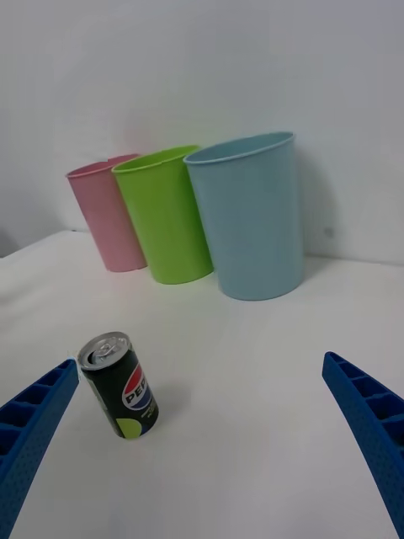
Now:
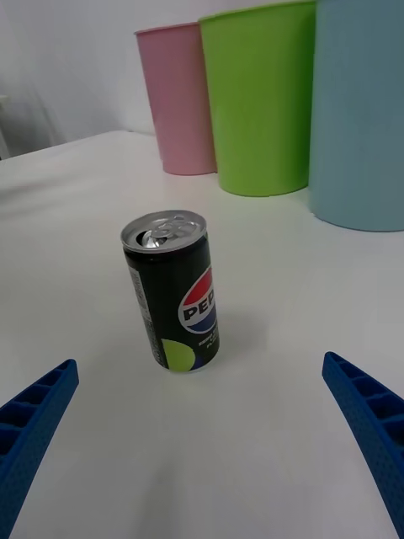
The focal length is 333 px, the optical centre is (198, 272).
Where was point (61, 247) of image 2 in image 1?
[30, 357]
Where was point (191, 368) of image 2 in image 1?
[140, 434]
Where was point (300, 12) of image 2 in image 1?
[179, 164]
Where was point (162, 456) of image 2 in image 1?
[127, 498]
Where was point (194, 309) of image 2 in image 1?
[132, 395]
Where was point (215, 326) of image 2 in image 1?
[151, 401]
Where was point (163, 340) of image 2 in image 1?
[117, 419]
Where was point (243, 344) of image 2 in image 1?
[175, 408]
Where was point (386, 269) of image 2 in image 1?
[269, 329]
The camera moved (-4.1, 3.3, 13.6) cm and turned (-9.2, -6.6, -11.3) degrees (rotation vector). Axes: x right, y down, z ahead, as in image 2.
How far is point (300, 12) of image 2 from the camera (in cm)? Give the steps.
Match in image 1: (179, 164)
Lens distortion: too large to triangulate
Estimated depth ≈ 35.8 cm
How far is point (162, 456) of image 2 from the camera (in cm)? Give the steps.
Match in image 1: (127, 498)
Lens distortion: too large to triangulate
Estimated depth ≈ 19.0 cm
